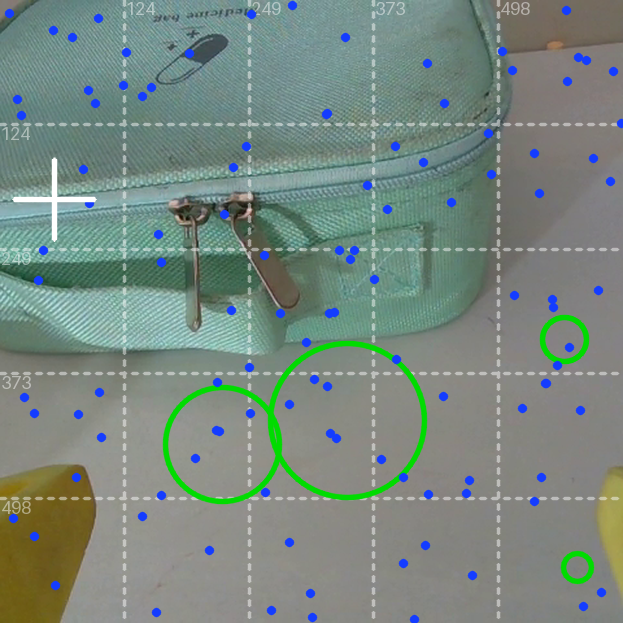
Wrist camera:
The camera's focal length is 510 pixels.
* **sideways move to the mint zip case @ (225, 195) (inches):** 1.5 to the left
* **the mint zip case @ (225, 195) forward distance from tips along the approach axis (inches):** 3.4
